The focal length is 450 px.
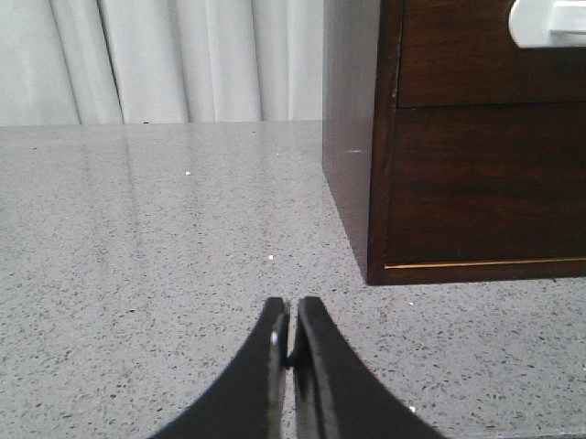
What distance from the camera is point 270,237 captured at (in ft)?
1.20

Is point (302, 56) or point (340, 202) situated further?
point (302, 56)

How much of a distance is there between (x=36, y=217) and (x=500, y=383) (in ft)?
1.28

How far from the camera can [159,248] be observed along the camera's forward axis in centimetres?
35.3

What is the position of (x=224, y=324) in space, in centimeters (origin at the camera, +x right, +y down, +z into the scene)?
(-4.0, 7.2, 26.5)

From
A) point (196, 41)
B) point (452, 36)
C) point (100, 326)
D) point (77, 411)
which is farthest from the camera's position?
point (196, 41)

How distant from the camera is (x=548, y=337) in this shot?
0.819 ft

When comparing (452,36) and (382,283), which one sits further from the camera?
(382,283)

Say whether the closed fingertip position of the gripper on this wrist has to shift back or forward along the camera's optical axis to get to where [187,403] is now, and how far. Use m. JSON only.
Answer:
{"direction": "forward", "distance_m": 0.096}

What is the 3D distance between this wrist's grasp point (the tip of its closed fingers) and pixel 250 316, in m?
0.16

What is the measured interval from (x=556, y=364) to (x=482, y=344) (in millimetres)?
35

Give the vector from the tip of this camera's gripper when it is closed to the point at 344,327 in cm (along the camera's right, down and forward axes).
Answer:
(3.0, 4.0, 14.4)

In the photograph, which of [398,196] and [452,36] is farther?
[398,196]

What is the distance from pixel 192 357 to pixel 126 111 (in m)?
0.60

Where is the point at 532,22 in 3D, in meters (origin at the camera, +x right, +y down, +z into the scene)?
(0.124, -0.093, 0.237)

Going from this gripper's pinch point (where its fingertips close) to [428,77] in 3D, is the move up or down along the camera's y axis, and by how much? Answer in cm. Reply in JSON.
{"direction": "up", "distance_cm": 10.1}

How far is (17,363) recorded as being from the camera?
0.785 feet

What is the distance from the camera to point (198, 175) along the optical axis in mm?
514

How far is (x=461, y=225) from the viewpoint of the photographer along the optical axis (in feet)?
0.93

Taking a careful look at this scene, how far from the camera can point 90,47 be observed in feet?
2.30

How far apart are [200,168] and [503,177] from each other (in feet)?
1.16

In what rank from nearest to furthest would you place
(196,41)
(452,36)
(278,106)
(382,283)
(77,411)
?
(77,411) → (452,36) → (382,283) → (196,41) → (278,106)

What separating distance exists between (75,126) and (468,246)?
2.180 ft

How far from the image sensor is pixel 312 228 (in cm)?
38.0

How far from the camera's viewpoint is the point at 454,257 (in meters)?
0.29

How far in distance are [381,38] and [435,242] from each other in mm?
130

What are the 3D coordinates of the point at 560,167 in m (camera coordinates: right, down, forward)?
(0.159, -0.020, 0.272)
